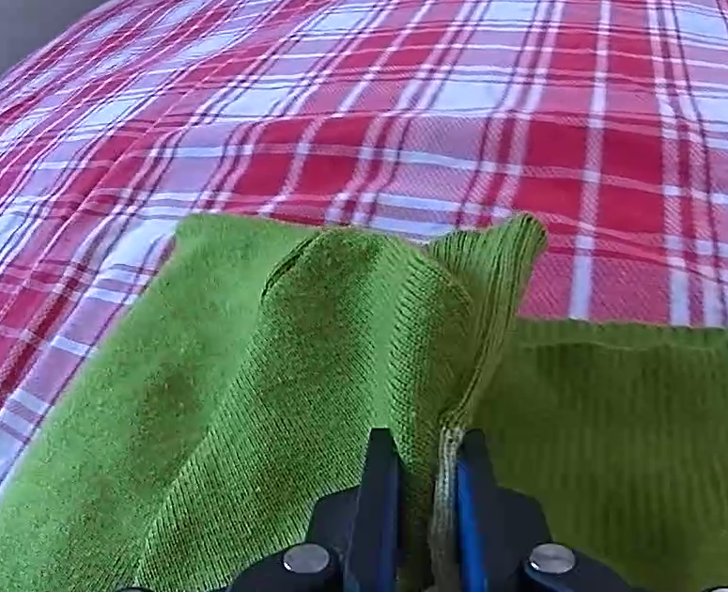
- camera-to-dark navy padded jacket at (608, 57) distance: Not in the image.
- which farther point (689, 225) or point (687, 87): Point (687, 87).
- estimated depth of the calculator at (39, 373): No calculator in this image.
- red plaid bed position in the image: (601, 136)
